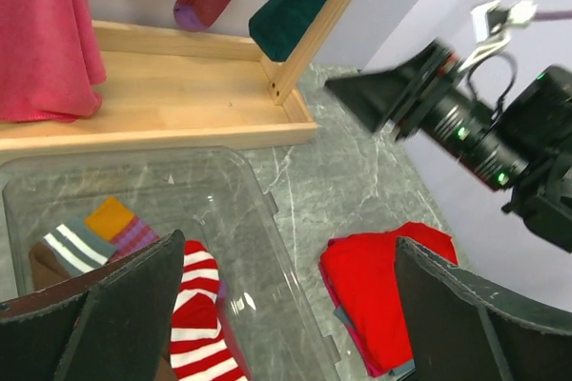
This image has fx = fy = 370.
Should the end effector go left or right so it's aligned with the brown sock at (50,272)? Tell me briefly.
From what I can see, left.

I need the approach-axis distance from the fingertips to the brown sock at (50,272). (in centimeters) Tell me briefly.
Approx. 11.2 centimetres.

